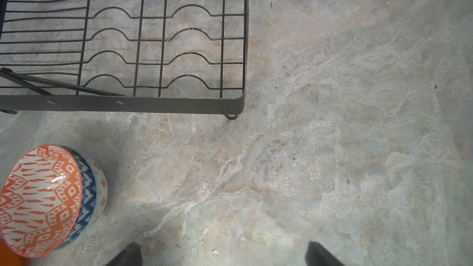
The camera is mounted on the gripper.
> Is the rack near x=124, y=53 to your left, gripper-wise?
Yes
> my fingertips and the bowl near x=41, y=196: how far apart? [millimetres]
~293 millimetres
> What's the remaining forward stroke to the rack near x=124, y=53? [millimetres]
~263 millimetres
